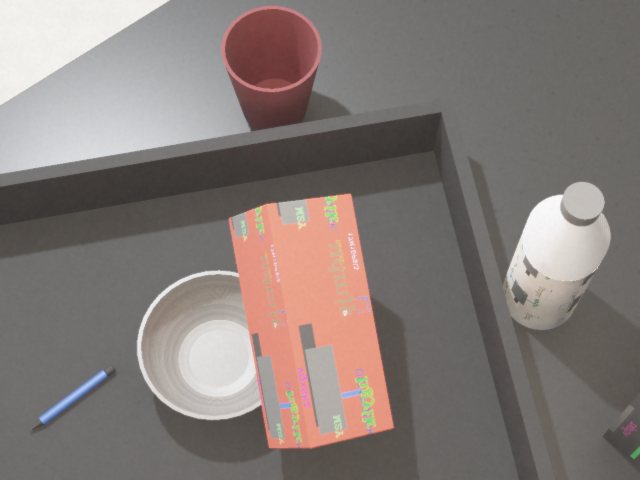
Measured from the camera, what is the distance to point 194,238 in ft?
3.605

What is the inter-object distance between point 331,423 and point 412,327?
0.157 metres

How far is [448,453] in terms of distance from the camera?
1024 millimetres

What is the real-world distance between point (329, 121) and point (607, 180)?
26.3cm

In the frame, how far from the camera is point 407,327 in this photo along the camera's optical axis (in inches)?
42.02

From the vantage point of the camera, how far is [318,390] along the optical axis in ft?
3.089

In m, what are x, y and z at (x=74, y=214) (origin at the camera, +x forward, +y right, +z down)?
(1.107, -0.218, -0.023)

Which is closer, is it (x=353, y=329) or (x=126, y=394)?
(x=353, y=329)

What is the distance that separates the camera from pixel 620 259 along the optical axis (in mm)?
1097

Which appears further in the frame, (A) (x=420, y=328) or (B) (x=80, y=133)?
(B) (x=80, y=133)

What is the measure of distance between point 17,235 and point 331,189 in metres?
0.280

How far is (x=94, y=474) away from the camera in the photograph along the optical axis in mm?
1015

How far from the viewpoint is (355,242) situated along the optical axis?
0.977 metres

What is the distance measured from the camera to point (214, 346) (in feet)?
3.462

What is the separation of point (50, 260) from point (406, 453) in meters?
0.350

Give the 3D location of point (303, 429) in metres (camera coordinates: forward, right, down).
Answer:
(0.936, -0.012, 0.142)
